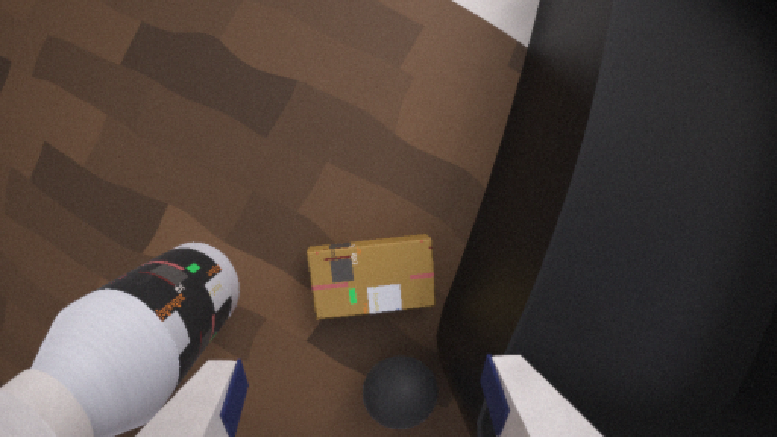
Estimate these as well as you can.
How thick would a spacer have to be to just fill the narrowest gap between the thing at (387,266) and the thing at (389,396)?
0.025 m
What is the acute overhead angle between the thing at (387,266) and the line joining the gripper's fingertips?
5°
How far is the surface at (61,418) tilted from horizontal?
90°
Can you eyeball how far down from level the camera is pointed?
81°
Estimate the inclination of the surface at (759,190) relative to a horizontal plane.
0°
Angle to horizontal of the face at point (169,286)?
90°
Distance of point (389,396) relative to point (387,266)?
0.063 m
